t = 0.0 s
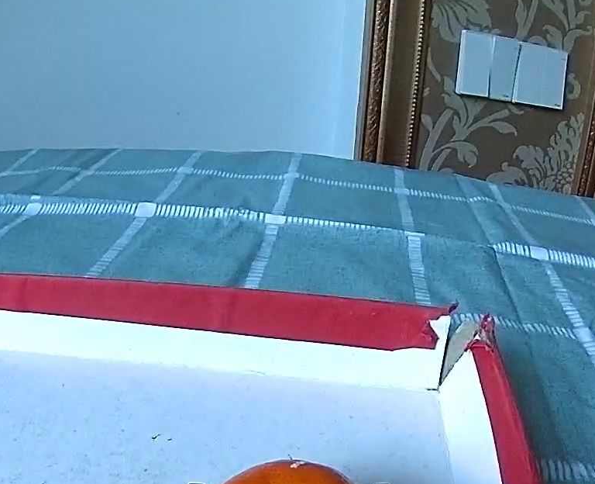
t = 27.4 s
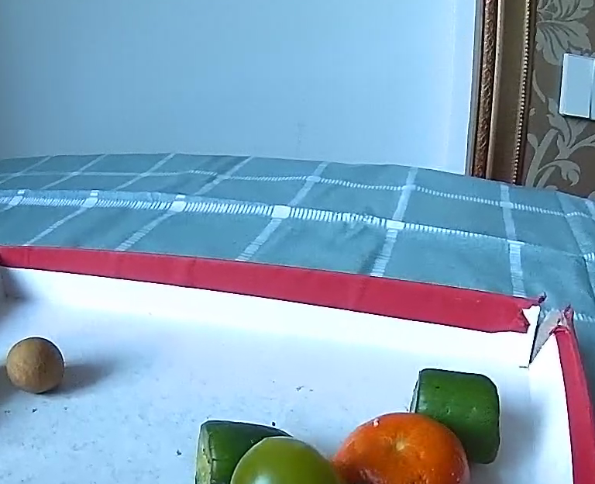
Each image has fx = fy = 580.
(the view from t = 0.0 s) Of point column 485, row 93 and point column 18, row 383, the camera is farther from point column 485, row 93.
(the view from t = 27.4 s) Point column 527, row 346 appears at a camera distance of 255 mm.
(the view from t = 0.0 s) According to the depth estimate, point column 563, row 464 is 185 mm from the camera.
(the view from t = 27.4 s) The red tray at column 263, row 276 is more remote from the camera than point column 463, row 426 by 98 mm.
